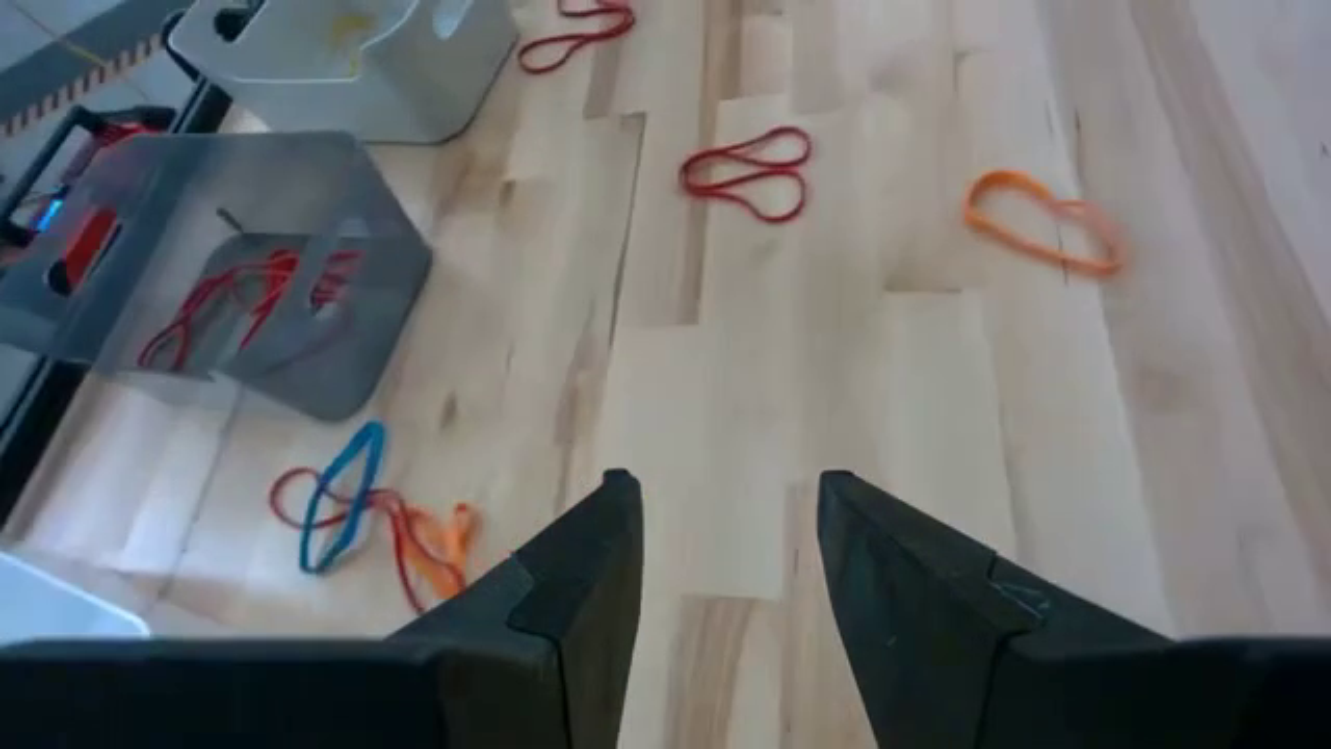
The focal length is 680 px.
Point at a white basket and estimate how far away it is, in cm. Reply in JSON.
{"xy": [377, 69], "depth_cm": 39.1}
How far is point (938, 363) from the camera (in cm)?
29.3
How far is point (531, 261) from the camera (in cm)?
37.9
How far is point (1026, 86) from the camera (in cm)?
34.9
